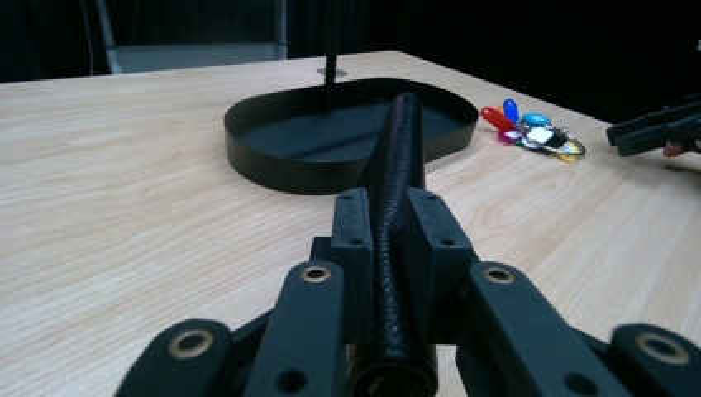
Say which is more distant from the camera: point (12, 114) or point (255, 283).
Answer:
Point (12, 114).
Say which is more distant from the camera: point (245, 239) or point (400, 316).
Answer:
Point (245, 239).
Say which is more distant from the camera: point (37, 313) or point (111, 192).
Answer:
Point (111, 192).
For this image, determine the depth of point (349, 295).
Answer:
78 millimetres.
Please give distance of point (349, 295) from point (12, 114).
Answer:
423 millimetres.
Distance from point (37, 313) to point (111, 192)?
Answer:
105 millimetres.
